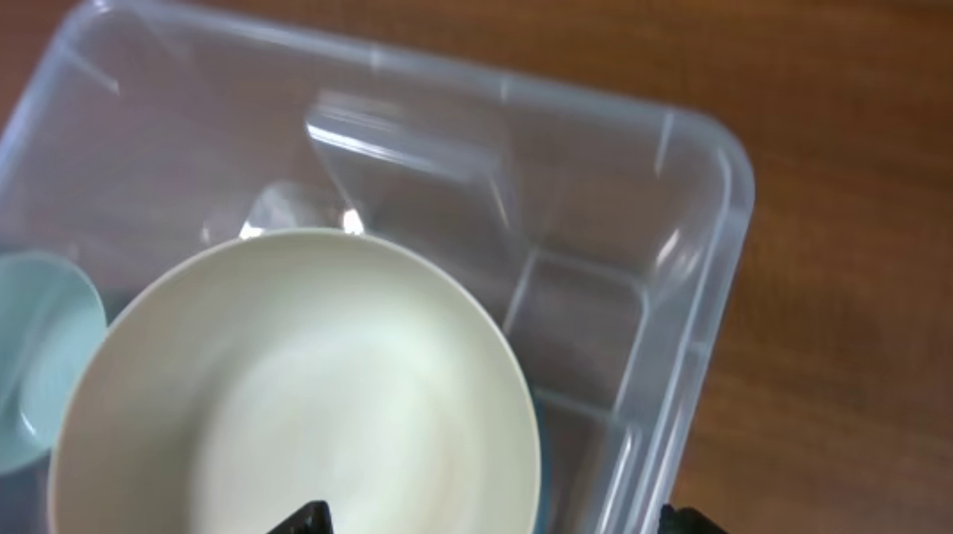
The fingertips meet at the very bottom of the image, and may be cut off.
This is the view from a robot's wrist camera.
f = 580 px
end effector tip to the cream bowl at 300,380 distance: 0.225 meters
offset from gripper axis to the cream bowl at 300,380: 0.108 meters to the left, 0.079 meters down
